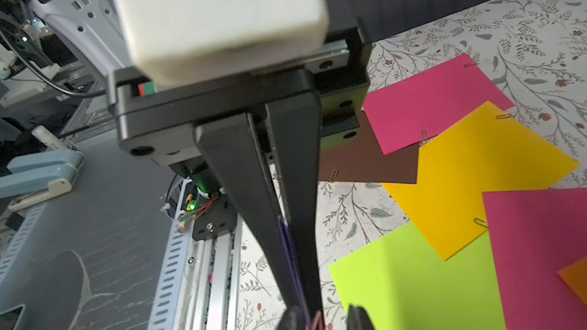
Query: If the photo were rotated 180 degrees, which side would the magenta pink document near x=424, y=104 end up on, right or left?
Result: left
Query: Is the magenta pink document closer to the image's left edge than to its right edge?
Result: no
